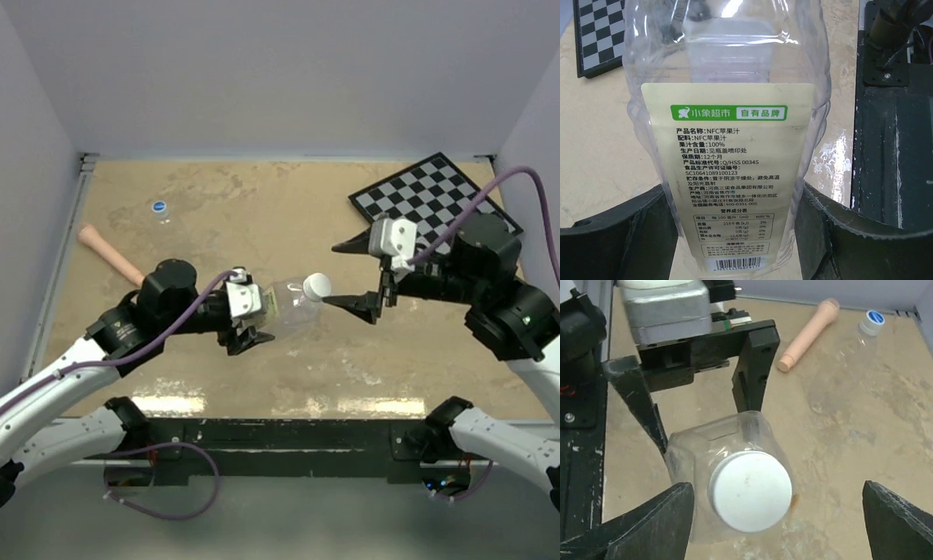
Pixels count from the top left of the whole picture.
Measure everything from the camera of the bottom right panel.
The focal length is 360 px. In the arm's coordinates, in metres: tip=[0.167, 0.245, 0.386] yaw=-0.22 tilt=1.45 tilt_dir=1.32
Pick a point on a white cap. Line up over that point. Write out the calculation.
White cap: at (748, 490)
Going straight down, the gripper lands at: (762, 513)
Offset right in the picture ≈ -0.008 m
Offset up in the picture ≈ 0.008 m
Picture right, in the arm's axes = (cos(yaw), sin(yaw)) = (cos(-0.22), sin(-0.22)) = (0.976, -0.218)
Picture up, in the arm's axes = (-sin(yaw), cos(yaw)) = (0.218, 0.976)
Move = offset right × picture right + offset up × picture up = -0.008 × (0.976, -0.218) + 0.008 × (0.218, 0.976) = (-0.006, 0.010) m
Target = tip + move = (0.167, 0.245) + (-0.006, 0.010) = (0.161, 0.255) m
Distance to move = √((-0.006)² + 0.010²) = 0.012 m
Lined up already (within 0.02 m)? 0.012 < 0.02, so yes
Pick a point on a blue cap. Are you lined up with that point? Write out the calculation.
Blue cap: at (874, 319)
Going straight down, the gripper lands at: (762, 513)
Offset right in the picture ≈ 0.181 m
Offset up in the picture ≈ 0.361 m
Picture right, in the arm's axes = (cos(yaw), sin(yaw)) = (cos(-0.22), sin(-0.22)) = (0.976, -0.218)
Picture up, in the arm's axes = (-sin(yaw), cos(yaw)) = (0.218, 0.976)
Move = offset right × picture right + offset up × picture up = 0.181 × (0.976, -0.218) + 0.361 × (0.218, 0.976) = (0.255, 0.313) m
Target = tip + move = (0.167, 0.245) + (0.255, 0.313) = (0.422, 0.558) m
Distance to move = √(0.255² + 0.313²) = 0.404 m
Lined up (within 0.02 m)? 0.404 ≥ 0.02, so no
